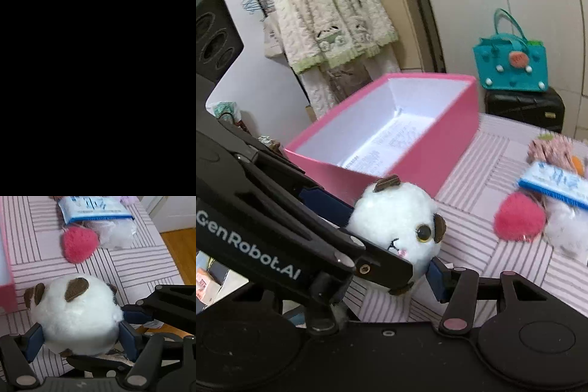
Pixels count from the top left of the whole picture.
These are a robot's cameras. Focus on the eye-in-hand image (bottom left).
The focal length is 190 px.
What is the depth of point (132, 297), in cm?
32.4
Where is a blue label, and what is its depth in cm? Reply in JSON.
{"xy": [96, 211], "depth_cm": 31.1}
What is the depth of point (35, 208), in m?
0.345
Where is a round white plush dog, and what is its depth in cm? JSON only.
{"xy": [78, 315], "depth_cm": 13.9}
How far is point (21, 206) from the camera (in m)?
0.338
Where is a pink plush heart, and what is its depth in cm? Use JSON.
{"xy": [79, 244], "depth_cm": 29.6}
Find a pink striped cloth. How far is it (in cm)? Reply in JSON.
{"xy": [33, 226], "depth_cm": 32.8}
